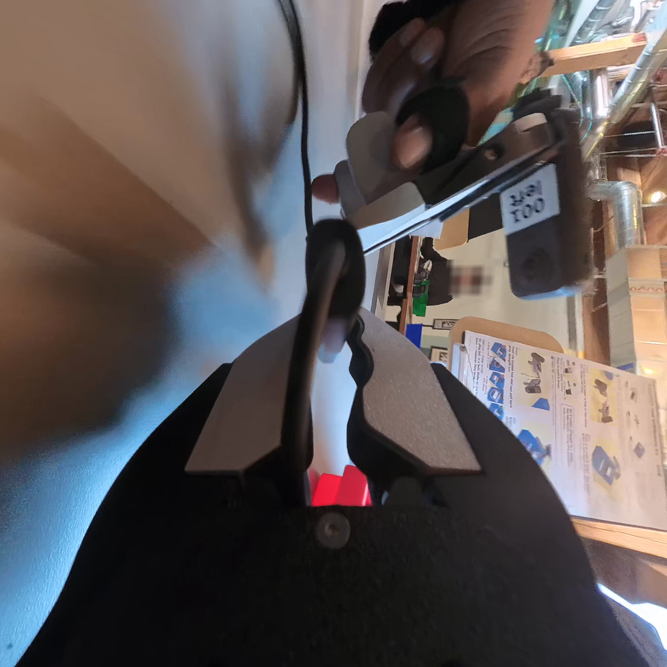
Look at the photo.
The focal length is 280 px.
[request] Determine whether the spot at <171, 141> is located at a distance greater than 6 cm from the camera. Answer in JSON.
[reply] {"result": true}
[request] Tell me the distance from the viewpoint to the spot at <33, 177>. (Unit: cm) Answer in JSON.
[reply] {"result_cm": 6.4}
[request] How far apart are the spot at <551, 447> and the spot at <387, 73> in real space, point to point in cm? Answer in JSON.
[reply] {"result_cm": 60.4}
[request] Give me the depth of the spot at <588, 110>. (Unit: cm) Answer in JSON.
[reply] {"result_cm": 346.4}
